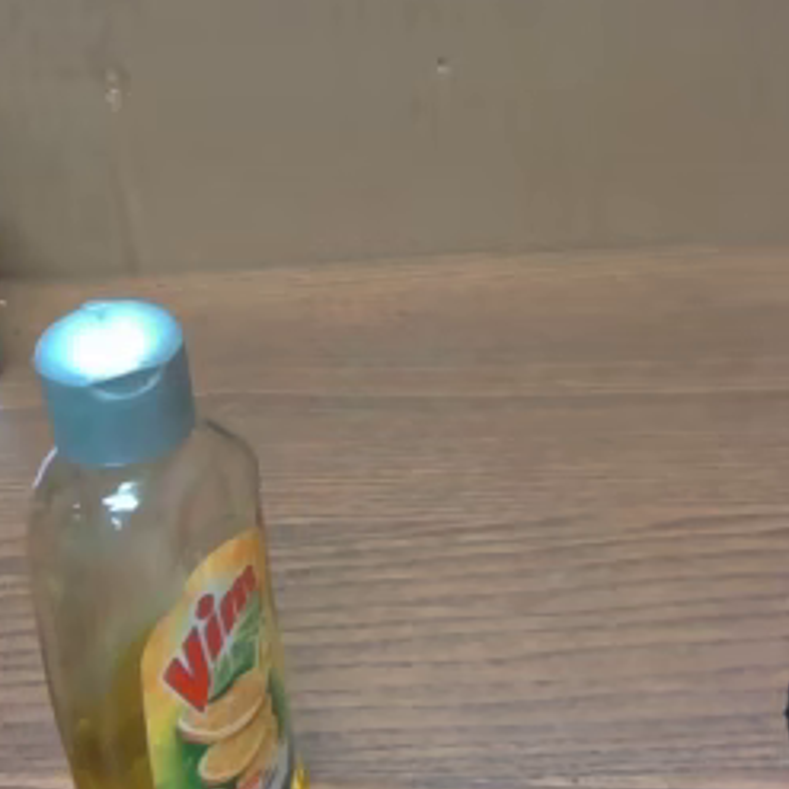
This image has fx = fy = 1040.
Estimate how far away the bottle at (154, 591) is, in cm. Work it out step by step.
Actual size ≈ 5.3 cm
Endpoints: (35, 610), (265, 575)
Size in the image = √((265 - 35)² + (610 - 575)²) = 233 px
Distance from the camera = focal length × actual size / size in the image = 1040 × 5.3 / 233 = 23.7 cm
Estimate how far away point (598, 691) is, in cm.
32.1
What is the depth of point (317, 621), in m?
0.36
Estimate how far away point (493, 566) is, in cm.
37.8
